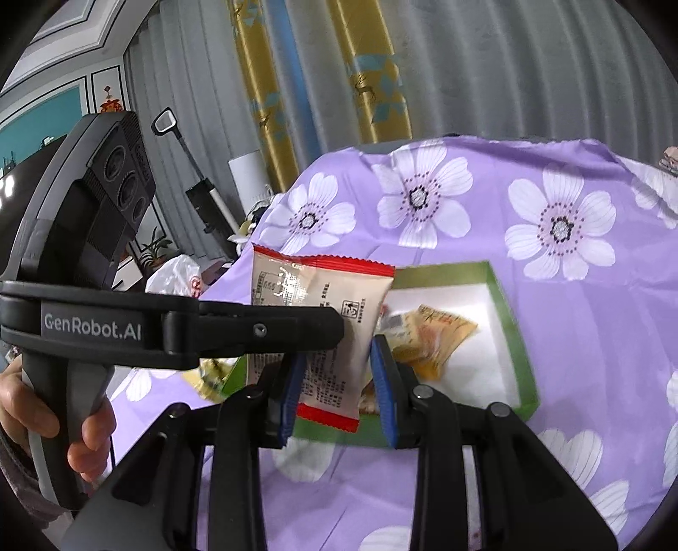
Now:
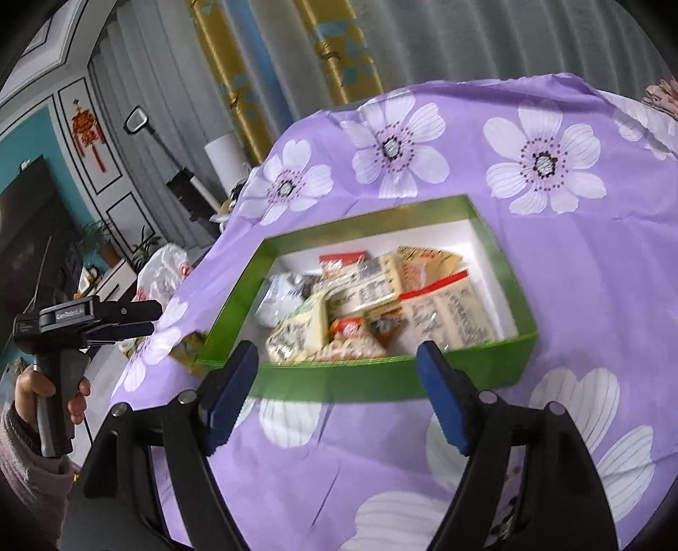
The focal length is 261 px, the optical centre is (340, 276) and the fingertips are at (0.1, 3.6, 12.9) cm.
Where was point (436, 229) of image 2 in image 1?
[455, 290]
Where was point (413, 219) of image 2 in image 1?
[435, 278]
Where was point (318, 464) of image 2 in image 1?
[328, 498]
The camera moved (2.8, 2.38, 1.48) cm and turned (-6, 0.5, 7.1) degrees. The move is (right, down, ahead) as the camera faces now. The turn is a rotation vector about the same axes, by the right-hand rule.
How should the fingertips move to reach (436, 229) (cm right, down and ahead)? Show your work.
In image 1: (455, 290)
Lens distortion: too large to triangulate
Estimated depth ~ 29.5 cm
Right of the camera ~ 11.5 cm
Down from the camera ~ -5.7 cm
From the fingertips = (right, down, depth) - fingertips = (11.5, -5.7, 29.5) - (0.1, 3.6, 12.9) = (11.4, -9.3, 16.6) cm
Between the fingers? no
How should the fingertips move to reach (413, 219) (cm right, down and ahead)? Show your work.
In image 1: (435, 278)
Lens distortion: too large to triangulate
Estimated depth ~ 29.2 cm
Right of the camera ~ 8.6 cm
Down from the camera ~ -6.8 cm
From the fingertips = (right, down, depth) - fingertips = (8.6, -6.8, 29.2) - (0.1, 3.6, 12.9) = (8.5, -10.4, 16.3) cm
Between the fingers? no
